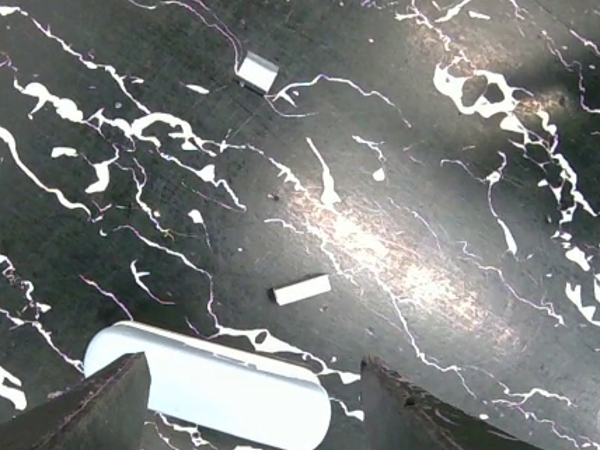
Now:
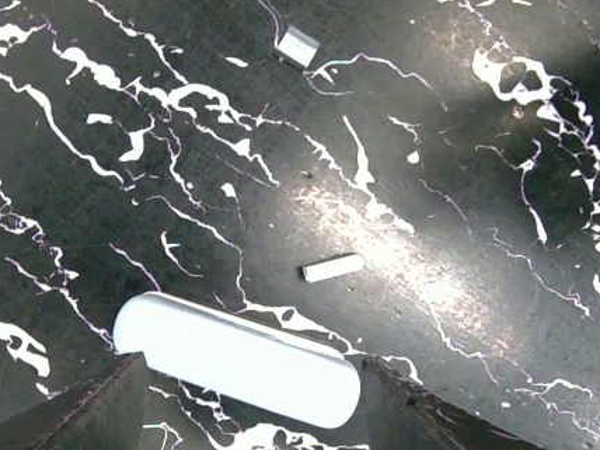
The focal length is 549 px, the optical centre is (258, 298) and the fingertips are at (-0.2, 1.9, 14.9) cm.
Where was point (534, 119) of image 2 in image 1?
[498, 131]
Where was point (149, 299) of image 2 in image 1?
[121, 328]
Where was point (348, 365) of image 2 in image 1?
[320, 388]
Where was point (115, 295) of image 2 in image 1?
[88, 326]
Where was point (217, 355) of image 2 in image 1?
[188, 384]
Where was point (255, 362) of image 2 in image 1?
[226, 390]
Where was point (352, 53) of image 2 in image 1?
[312, 75]
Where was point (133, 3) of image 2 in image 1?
[92, 36]
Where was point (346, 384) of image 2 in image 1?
[319, 408]
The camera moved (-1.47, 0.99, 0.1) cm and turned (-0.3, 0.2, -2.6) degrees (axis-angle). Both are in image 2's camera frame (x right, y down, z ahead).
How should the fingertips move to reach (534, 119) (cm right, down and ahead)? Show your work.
Match in image 1: (498, 131)
Lens distortion: small
Without the rotation = (498, 131) rotated by (0.3, -0.2, 2.6) degrees = (503, 139)
Shift in x = 503 - 534 = -31 px
Pixels from centre = 503 - 258 = 245 px
Depth = (focal length · move right - pixels from centre · move ahead) / shift = (549 · (-1.47) - 245 · 0.1) / (-31) = (-807.03 - 24.5) / (-31) = -831.53 / (-31) = 26.8 cm
Right of the camera ≈ 13.7 cm
Down from the camera ≈ -8.8 cm
Offset = (right, down, depth) - fingertips = (13.7, -8.8, 26.8) - (-0.2, 1.9, 14.9) = (13.9, -10.7, 11.9) cm
Is that point where the fingertips would close? no
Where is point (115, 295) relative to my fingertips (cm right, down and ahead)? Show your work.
Match in image 1: (88, 326)
Lens distortion: small
Without the rotation = (88, 326) rotated by (0.3, -0.2, 2.6) degrees = (85, 315)
Shift in x = 85 - 115 = -30 px
Pixels from centre = 85 - 258 = -173 px
Depth = (focal length · move right - pixels from centre · move ahead) / shift = (549 · (-1.47) - (-173) · 0.1) / (-30) = (-807.03 - (-17.3)) / (-30) = -789.73 / (-30) = 26.3 cm
Right of the camera = (x - centre x) · depth / focal length = (115 - 258) · 26.3 / 549 = -6.9 cm
Down from the camera = (y - centre y) · depth / focal length = (295 - 298) · 26.3 / 549 = -0.1 cm
Offset = (right, down, depth) - fingertips = (-6.9, -0.1, 26.3) - (-0.2, 1.9, 14.9) = (-6.7, -2.0, 11.4) cm
Is that point where the fingertips would close? no
